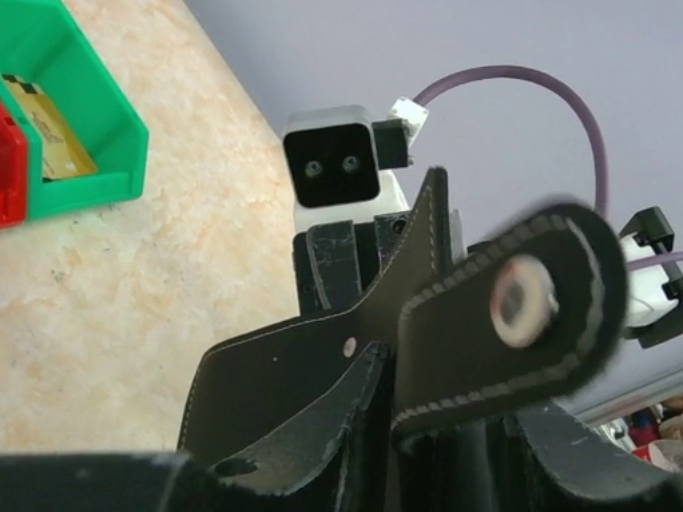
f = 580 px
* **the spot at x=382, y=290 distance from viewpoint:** 16.1 cm
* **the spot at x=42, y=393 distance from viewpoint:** 46.0 cm
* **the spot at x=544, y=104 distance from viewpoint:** 79.8 cm
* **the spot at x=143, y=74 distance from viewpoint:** 74.3 cm
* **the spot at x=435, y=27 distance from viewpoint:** 83.4 cm
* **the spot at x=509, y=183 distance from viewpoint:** 85.2 cm
